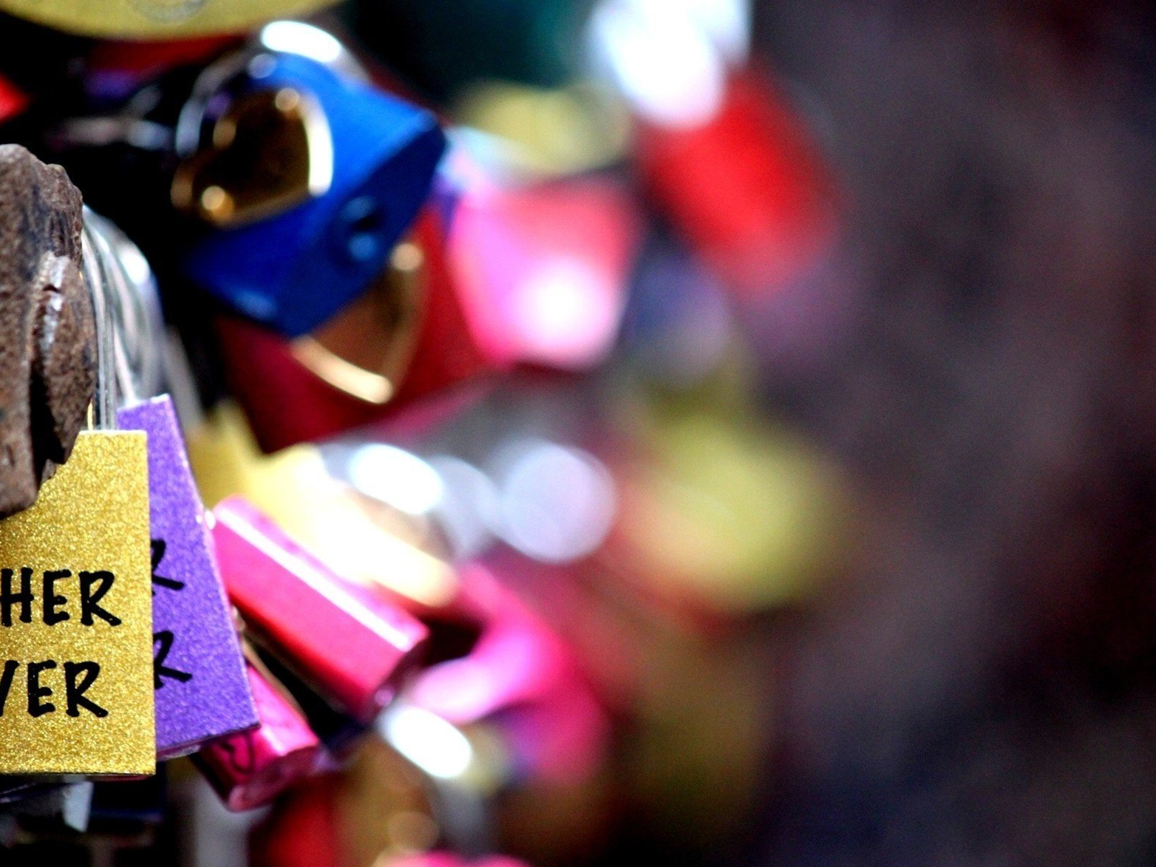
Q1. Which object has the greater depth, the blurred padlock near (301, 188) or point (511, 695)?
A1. point (511, 695)

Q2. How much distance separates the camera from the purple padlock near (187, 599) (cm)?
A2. approximately 20.7 cm

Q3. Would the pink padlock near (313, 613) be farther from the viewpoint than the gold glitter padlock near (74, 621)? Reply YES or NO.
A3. YES

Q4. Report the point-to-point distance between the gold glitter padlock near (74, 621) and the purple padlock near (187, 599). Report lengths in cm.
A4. approximately 1.8 cm

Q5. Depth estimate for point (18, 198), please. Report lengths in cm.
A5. approximately 17.1 cm

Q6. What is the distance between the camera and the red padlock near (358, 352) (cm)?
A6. approximately 27.6 cm

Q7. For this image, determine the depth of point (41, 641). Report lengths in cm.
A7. approximately 19.0 cm

